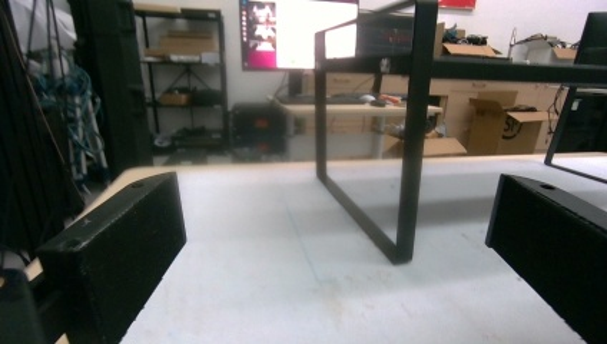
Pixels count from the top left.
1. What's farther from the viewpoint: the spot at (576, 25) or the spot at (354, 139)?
spot at (576, 25)
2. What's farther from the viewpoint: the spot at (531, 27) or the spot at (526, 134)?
spot at (531, 27)
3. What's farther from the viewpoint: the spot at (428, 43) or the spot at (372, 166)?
spot at (372, 166)
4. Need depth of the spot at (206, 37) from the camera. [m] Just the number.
2.62
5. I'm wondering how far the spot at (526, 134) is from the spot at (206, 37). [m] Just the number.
2.71
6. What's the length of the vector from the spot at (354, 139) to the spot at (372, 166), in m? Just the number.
1.43
